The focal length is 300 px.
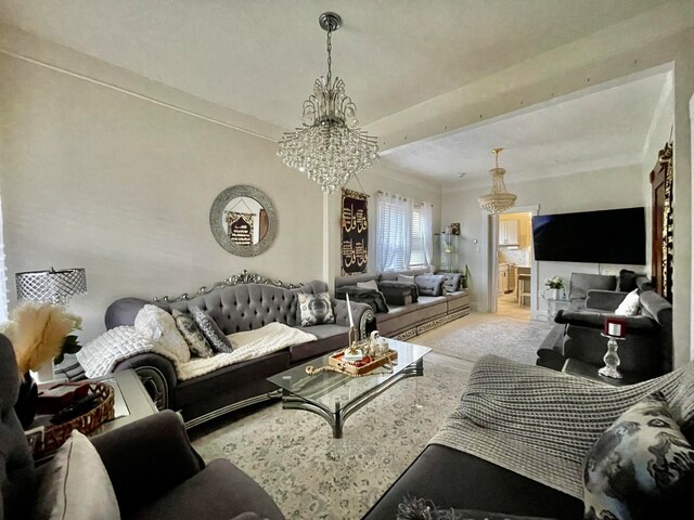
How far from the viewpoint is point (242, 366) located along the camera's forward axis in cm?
233

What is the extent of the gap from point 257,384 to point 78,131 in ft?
7.90

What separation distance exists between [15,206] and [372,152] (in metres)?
2.56

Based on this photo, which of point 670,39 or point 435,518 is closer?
point 435,518

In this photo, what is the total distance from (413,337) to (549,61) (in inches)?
138

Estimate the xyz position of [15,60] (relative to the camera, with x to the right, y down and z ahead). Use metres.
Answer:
(-2.28, -1.38, 2.05)

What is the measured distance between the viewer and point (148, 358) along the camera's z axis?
1857mm

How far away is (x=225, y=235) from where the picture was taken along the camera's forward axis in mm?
3168

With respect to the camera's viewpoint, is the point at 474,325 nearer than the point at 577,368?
No

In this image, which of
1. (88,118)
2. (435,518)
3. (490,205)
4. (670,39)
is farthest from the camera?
(490,205)

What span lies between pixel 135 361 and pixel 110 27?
2219mm

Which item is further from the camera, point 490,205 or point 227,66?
point 490,205

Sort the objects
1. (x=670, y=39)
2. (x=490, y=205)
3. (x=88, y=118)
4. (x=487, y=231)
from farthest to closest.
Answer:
(x=487, y=231) → (x=490, y=205) → (x=88, y=118) → (x=670, y=39)

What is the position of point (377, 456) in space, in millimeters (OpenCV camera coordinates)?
(195, 1243, 1888)

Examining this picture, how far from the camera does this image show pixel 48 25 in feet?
6.55

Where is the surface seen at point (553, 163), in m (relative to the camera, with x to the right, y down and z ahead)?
(3.48, -1.63, 5.04)

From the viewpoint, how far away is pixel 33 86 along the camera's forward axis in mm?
2117

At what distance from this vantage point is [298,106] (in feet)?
10.2

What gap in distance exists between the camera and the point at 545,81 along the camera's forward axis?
2.37 metres

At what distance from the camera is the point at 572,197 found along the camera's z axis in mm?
5188

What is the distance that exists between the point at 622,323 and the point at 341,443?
2048 mm

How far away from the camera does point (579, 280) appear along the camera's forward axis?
479 cm

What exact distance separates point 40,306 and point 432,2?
2.54 metres
